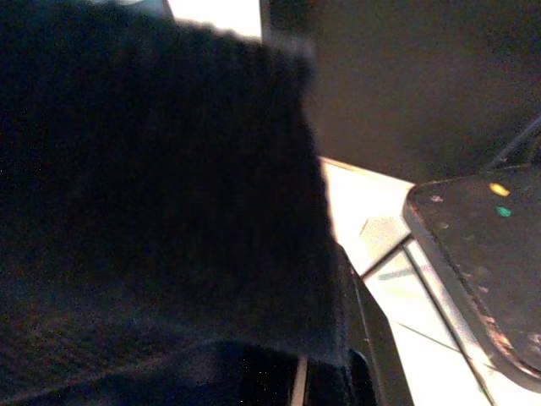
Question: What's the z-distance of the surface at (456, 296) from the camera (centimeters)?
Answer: Depth: 47.6 centimeters.

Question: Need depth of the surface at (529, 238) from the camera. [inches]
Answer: About 20.5 inches.

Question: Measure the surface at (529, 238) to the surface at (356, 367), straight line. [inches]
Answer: About 23.4 inches, straight-line.

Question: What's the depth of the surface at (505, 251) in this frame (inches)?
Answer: The surface at (505, 251) sits about 19.9 inches away.

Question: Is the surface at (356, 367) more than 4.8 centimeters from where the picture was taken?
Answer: Yes

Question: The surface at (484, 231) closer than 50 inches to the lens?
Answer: Yes

